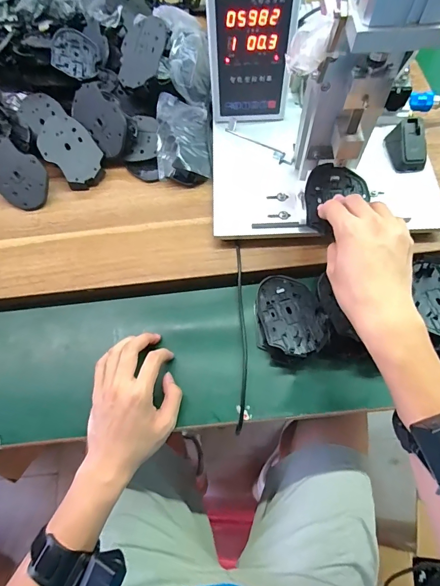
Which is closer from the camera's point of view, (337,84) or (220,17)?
(337,84)

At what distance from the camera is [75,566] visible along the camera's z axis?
1.152ft

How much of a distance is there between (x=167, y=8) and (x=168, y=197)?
40.5 cm

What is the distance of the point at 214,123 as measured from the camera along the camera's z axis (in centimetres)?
55.4

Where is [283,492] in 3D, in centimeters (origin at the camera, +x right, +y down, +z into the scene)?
(10.1, 31.6, 57.5)

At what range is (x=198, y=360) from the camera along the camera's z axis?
18.17 inches

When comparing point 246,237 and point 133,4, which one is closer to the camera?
point 246,237

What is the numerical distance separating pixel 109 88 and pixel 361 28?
1.457ft

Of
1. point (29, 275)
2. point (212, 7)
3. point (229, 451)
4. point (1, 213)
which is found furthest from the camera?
point (229, 451)

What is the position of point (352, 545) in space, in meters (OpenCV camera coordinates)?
(0.183, 0.351, 0.504)

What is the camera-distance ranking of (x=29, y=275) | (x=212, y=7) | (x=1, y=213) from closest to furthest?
(x=212, y=7) < (x=29, y=275) < (x=1, y=213)

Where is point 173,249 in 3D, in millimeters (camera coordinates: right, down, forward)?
(-64, -60, 493)

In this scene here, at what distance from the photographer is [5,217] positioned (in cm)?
52.1

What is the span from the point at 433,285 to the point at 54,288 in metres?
0.49

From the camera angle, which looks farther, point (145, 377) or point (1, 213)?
point (1, 213)

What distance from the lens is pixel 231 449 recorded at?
3.488ft

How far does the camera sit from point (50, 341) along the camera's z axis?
0.46 m

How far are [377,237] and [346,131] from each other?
12.3 cm

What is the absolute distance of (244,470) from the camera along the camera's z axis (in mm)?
1038

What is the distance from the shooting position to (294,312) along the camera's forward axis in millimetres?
455

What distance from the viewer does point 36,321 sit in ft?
1.54

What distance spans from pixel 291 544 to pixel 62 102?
75.2 centimetres

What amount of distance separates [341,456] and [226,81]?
22.84 inches
